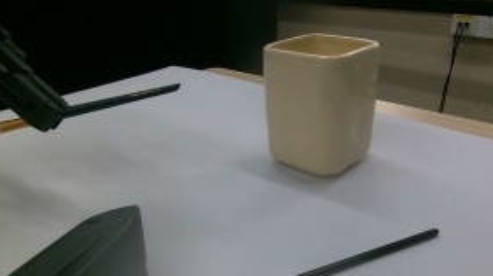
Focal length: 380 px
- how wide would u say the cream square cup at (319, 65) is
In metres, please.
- 0.098 metres
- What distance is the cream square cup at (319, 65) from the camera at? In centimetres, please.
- 28.9 centimetres
